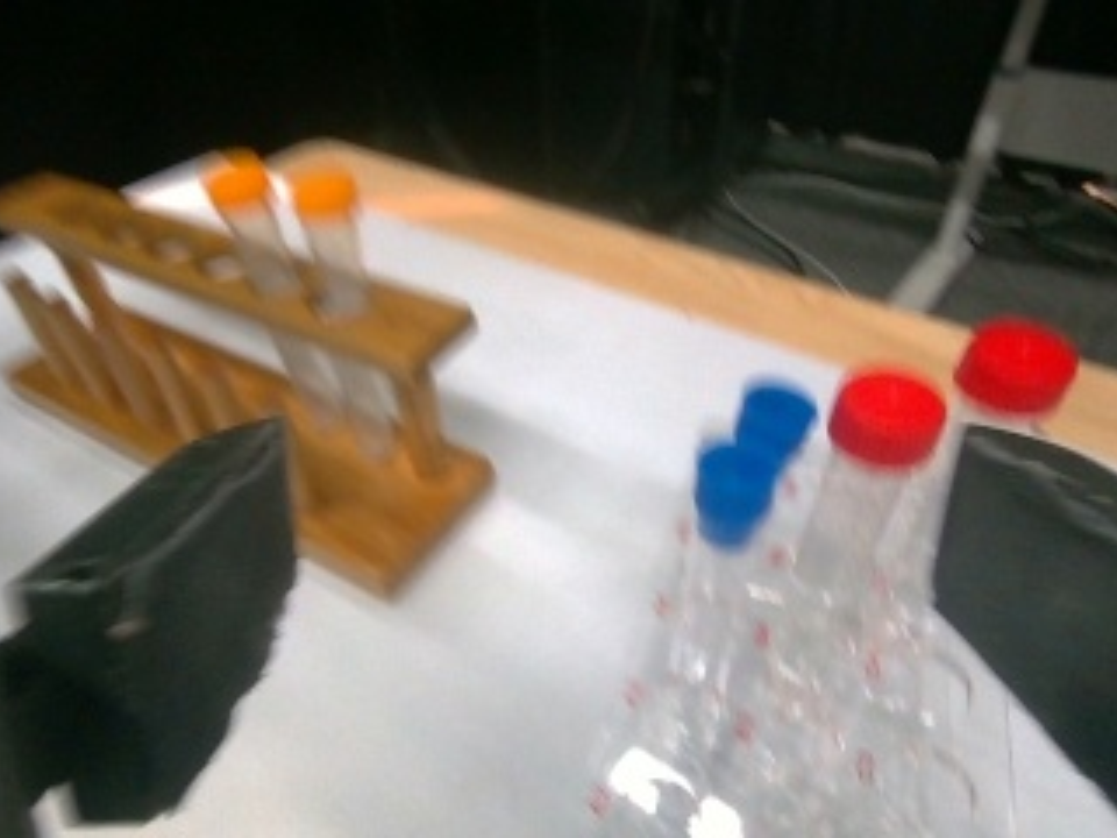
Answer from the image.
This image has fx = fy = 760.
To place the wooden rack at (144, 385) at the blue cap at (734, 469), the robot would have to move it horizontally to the right in the image.
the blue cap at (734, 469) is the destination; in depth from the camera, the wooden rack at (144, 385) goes closer
